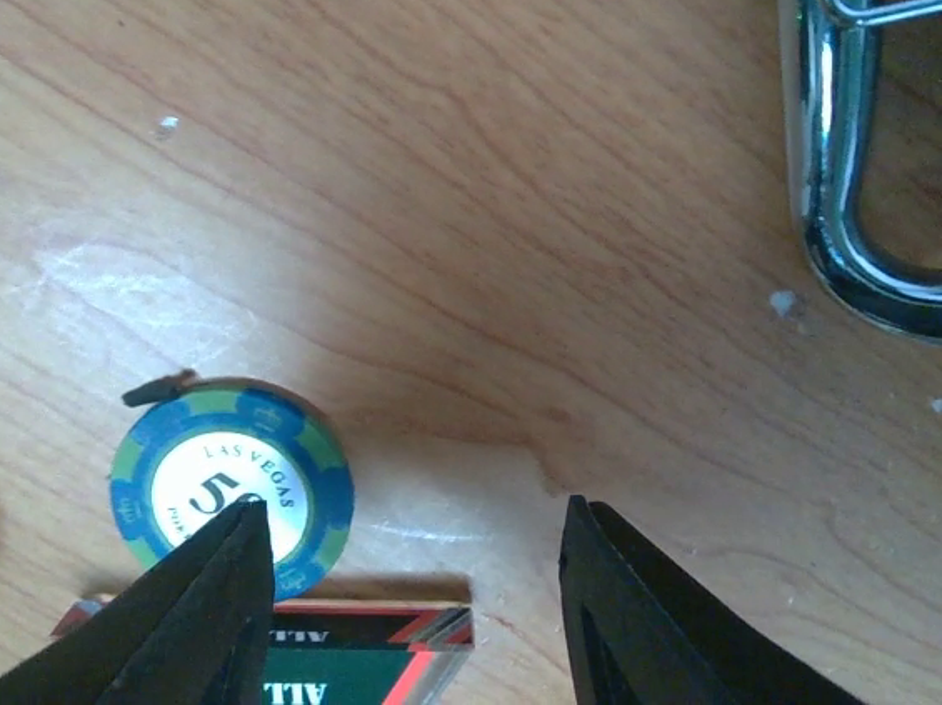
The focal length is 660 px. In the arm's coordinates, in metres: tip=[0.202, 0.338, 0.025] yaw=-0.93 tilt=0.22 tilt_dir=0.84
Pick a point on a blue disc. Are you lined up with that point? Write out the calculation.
Blue disc: at (214, 447)
Spot straight below the gripper: (420, 491)
Offset right in the picture ≈ -0.033 m
Offset up in the picture ≈ 0.009 m
Picture right, in the arm's axes = (cos(yaw), sin(yaw)) = (cos(-0.93), sin(-0.93)) = (0.598, -0.802)
Picture up, in the arm's axes = (-sin(yaw), cos(yaw)) = (0.802, 0.598)
Move = offset right × picture right + offset up × picture up = -0.033 × (0.598, -0.802) + 0.009 × (0.802, 0.598) = (-0.013, 0.032) m
Target = tip + move = (0.202, 0.338) + (-0.013, 0.032) = (0.189, 0.370) m
Length of the move = √((-0.013)² + 0.032²) = 0.035 m
Lined up (within 0.02 m)? 0.035 ≥ 0.02, so no
